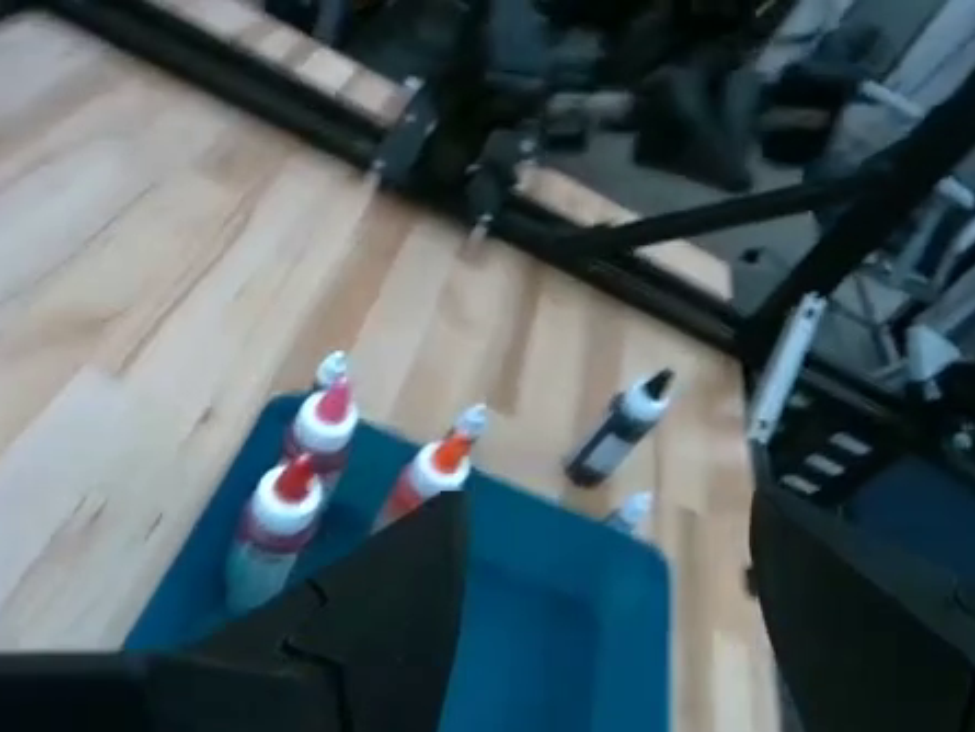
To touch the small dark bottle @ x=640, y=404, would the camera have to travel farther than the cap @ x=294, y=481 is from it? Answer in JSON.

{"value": "yes"}

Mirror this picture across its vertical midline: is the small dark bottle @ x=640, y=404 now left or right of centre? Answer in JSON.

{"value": "left"}

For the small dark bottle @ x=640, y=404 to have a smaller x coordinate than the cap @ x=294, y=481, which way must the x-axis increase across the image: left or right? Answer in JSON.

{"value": "left"}

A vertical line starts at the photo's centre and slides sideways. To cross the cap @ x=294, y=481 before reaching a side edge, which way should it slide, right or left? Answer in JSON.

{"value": "left"}

